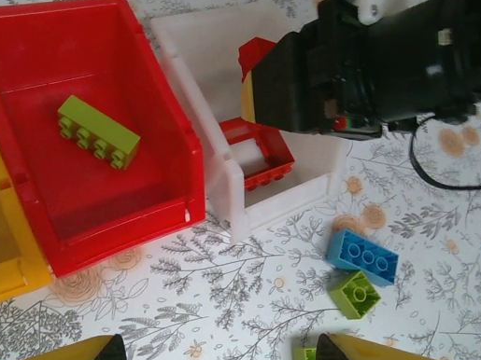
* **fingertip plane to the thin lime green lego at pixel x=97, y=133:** 215 millimetres
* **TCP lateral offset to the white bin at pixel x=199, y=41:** Left: 16 millimetres
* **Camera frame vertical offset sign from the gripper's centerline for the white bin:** Up
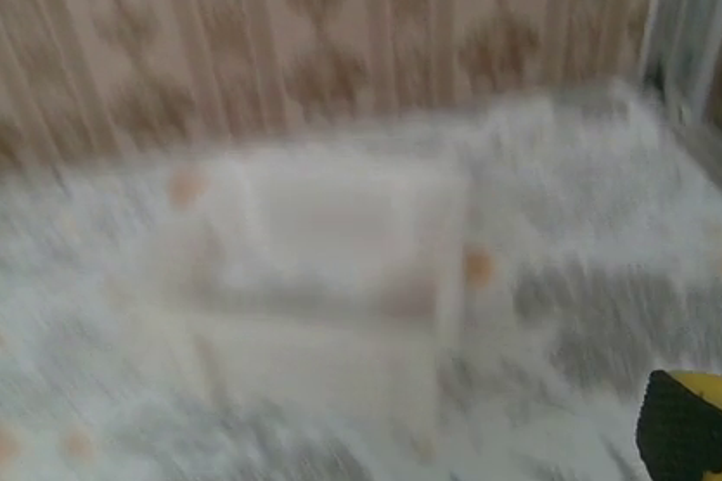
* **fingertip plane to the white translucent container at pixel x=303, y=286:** 267 millimetres
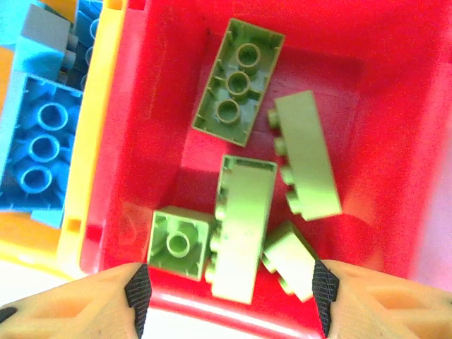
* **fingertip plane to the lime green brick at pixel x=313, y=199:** 50 millimetres
